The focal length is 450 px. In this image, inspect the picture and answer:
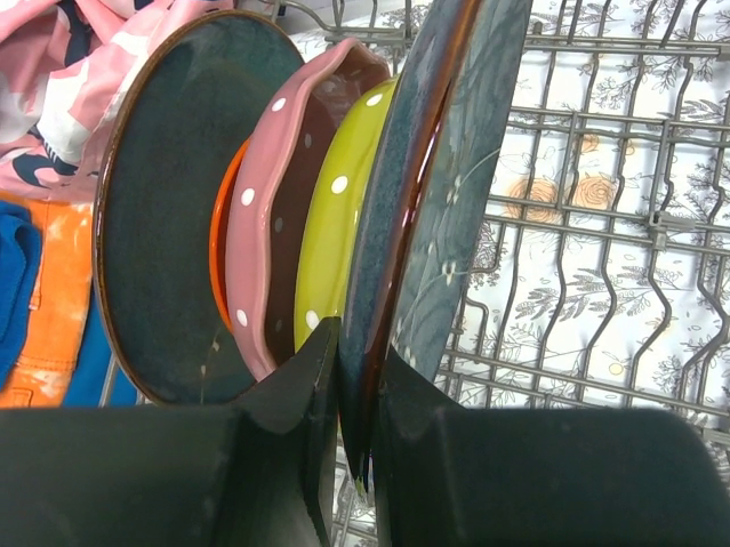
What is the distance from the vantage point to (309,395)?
0.085 metres

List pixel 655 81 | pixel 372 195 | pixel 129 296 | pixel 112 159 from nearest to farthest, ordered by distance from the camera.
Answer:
pixel 372 195, pixel 112 159, pixel 129 296, pixel 655 81

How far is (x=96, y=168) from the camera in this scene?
11.77 inches

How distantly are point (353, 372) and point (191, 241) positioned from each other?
15.4 cm

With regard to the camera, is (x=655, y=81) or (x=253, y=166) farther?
(x=655, y=81)

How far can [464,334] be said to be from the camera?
32.6 cm

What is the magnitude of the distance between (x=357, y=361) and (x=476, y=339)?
0.787 ft

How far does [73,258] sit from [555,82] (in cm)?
39.6

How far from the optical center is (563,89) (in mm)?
331

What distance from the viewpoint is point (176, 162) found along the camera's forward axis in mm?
203

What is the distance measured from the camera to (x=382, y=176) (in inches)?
3.65

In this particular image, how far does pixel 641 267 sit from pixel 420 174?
0.282 meters

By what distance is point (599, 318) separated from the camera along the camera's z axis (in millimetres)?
309

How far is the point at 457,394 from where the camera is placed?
318mm

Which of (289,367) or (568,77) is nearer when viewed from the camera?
(289,367)

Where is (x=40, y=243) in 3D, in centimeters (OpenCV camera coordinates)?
(-25.8, -2.4, 34.7)

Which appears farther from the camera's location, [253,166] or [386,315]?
[253,166]

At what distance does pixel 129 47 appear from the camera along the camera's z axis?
0.266 m

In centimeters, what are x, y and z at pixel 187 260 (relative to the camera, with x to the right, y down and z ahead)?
(-9.0, -0.6, 22.5)

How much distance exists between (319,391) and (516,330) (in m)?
0.259

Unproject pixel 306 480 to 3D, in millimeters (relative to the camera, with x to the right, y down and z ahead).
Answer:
(-9, 32, 68)

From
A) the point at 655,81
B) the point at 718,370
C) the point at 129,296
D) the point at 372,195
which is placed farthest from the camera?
the point at 655,81

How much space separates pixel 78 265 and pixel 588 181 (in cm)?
39.5
